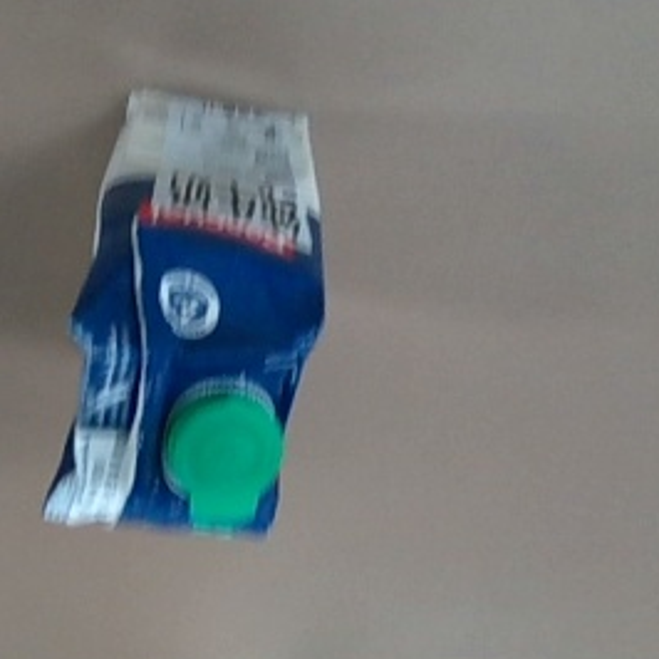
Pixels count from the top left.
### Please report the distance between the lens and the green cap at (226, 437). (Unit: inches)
It's 10.0 in away.

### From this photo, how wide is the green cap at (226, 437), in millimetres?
About 31 mm across.

